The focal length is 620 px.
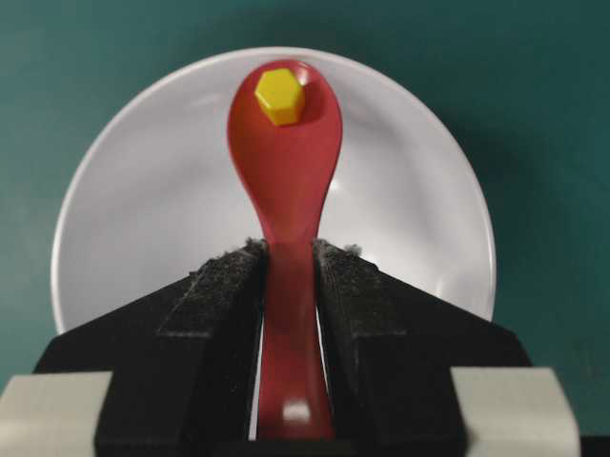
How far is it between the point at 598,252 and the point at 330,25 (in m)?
0.153

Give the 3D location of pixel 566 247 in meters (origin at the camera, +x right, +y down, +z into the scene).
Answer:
(0.111, 0.004, 0.259)

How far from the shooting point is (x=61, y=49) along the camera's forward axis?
0.302m

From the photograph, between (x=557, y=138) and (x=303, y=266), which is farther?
(x=557, y=138)

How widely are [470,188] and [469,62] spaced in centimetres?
9.6

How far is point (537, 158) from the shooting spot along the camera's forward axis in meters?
0.264

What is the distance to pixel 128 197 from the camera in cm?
24.0

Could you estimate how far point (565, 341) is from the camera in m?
0.256

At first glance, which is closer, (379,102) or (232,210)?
(379,102)

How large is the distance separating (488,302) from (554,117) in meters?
0.110

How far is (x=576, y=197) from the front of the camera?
0.855 feet

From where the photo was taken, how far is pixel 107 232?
0.236 m

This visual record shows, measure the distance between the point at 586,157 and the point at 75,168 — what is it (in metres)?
0.231

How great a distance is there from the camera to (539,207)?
26.2cm

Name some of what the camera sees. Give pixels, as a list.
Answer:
- spoon (287, 182)

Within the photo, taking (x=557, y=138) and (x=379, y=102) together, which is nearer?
(x=379, y=102)

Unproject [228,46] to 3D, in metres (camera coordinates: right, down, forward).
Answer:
(-0.034, -0.089, 0.289)

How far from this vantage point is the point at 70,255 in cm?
22.3
